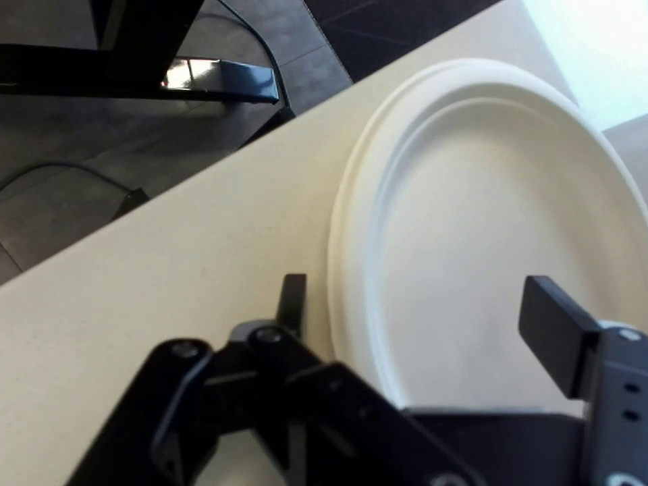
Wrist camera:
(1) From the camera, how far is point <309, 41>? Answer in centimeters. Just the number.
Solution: 133.3
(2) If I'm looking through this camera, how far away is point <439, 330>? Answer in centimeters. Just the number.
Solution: 21.2
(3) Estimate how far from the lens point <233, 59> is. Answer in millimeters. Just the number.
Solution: 1200
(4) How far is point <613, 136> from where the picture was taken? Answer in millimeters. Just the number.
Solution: 310
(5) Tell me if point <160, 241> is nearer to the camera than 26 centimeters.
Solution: yep
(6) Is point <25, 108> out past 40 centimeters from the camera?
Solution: yep
